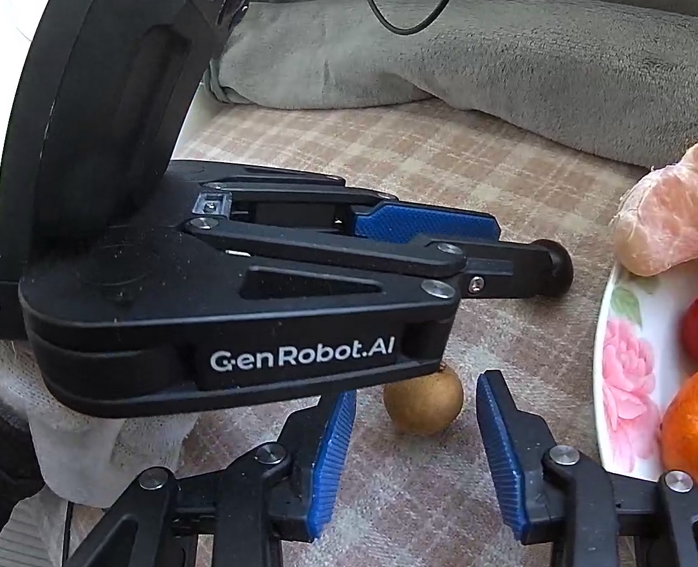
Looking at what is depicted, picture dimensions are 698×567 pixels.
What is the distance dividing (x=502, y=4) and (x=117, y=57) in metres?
0.202

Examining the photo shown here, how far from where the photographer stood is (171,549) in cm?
5.7

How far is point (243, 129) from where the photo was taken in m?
0.332

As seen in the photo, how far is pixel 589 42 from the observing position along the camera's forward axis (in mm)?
132

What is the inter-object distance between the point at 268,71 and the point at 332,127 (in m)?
0.107

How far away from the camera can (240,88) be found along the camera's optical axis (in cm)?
34.2

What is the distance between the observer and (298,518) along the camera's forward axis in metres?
0.065

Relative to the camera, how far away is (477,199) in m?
0.184

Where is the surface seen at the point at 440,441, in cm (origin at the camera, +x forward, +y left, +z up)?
(13.2, -3.1, -5.7)

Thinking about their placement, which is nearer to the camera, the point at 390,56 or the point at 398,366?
the point at 398,366

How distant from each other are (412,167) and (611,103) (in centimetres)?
11.4

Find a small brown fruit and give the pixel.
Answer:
(424, 402)

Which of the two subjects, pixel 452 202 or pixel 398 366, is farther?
pixel 452 202

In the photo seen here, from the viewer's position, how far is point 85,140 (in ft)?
0.170

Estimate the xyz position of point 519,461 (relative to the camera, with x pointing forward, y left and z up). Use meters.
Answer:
(0.072, -0.035, -0.038)

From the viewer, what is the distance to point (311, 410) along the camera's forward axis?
9.8 cm

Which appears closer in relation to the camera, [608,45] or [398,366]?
[398,366]

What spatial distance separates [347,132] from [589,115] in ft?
0.521

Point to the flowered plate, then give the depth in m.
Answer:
(619, 388), 0.089 m
